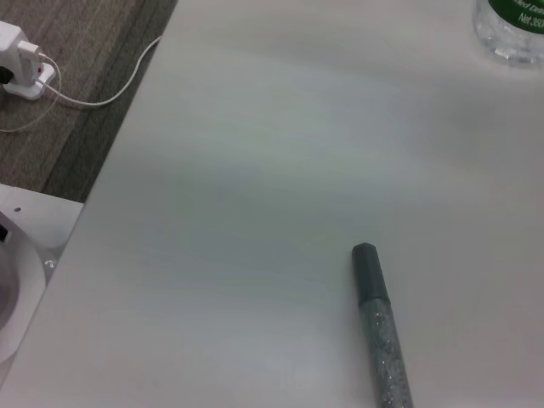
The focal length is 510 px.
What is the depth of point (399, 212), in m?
0.264
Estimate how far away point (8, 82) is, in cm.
111.3
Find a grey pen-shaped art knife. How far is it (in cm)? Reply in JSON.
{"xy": [378, 331], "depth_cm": 22.7}
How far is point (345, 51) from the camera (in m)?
0.310
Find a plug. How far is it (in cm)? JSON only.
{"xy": [21, 59], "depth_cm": 107.2}
